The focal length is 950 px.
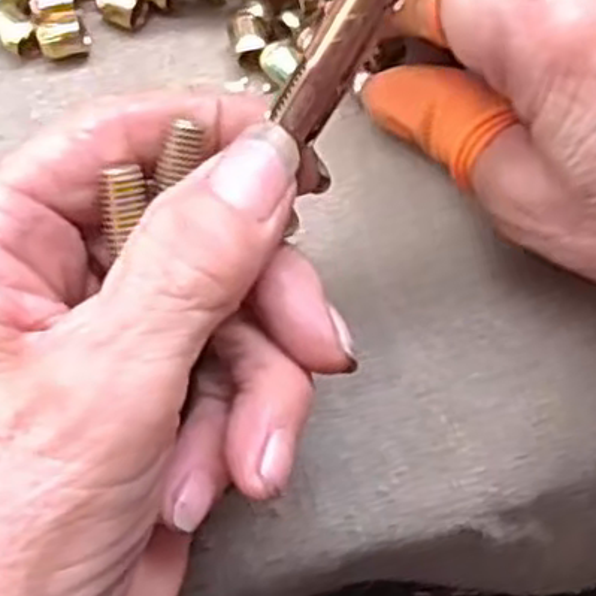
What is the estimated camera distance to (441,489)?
214mm

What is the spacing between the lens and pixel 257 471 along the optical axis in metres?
0.168

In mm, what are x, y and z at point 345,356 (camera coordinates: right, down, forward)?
(9, 11, 176)

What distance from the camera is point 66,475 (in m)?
0.143

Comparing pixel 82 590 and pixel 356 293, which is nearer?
pixel 82 590

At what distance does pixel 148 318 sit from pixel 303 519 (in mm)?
80

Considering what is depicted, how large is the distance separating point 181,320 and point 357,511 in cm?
8.0

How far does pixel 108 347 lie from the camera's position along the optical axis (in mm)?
146

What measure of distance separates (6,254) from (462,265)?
0.105 metres

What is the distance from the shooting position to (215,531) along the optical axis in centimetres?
20.9

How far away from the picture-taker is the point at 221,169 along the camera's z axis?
6.54 inches

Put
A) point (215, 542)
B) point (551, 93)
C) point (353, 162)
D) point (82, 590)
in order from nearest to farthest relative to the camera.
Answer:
point (82, 590), point (551, 93), point (215, 542), point (353, 162)

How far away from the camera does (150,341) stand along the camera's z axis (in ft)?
0.488

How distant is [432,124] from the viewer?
0.701 feet

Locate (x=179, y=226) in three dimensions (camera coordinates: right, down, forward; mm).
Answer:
(-19, -12, 156)

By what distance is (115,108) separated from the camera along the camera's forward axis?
17.1 centimetres

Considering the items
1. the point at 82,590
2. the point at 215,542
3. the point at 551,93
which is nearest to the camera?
the point at 82,590

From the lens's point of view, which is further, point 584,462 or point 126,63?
point 126,63

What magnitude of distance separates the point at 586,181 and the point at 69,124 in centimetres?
9.5

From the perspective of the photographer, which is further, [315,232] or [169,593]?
[315,232]

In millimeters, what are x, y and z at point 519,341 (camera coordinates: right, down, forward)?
(51, 10, 216)
